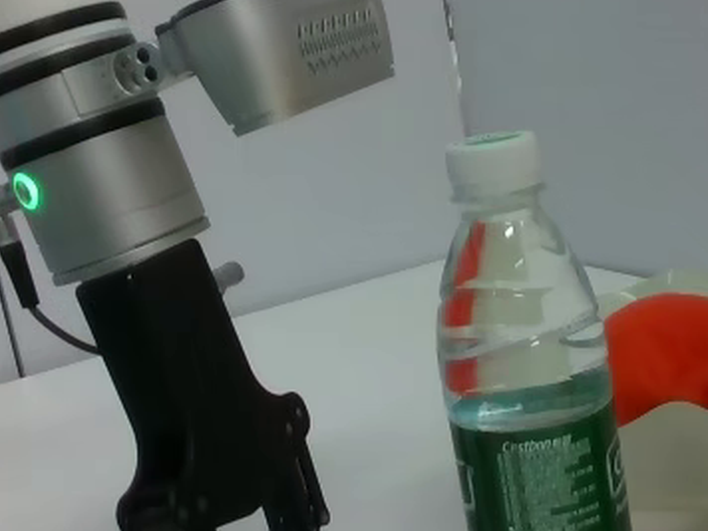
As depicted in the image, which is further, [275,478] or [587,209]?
[587,209]

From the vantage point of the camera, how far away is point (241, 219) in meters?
0.990

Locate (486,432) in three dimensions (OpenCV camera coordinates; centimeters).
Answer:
(4.5, 5.7, 41.3)

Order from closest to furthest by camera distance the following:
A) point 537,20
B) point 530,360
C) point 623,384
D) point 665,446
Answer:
1. point 530,360
2. point 665,446
3. point 623,384
4. point 537,20

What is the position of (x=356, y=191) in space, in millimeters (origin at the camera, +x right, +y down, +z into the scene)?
(2, -63, 1026)

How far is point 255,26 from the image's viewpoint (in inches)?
15.17

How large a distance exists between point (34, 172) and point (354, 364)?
429mm

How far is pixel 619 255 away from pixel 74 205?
58.8 cm

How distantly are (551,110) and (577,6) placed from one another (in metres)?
0.094

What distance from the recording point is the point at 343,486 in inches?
24.07

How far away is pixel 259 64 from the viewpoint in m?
0.387

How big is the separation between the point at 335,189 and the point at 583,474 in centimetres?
62.8

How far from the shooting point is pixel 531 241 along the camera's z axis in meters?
0.405

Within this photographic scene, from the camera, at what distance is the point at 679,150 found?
0.814 m

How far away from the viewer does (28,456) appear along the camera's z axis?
2.451ft

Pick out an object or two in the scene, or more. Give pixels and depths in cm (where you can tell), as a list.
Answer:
- orange (675, 347): 54.9 cm
- clear bottle (537, 438)

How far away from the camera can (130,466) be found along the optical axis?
27.50 inches

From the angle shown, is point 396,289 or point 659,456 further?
point 396,289
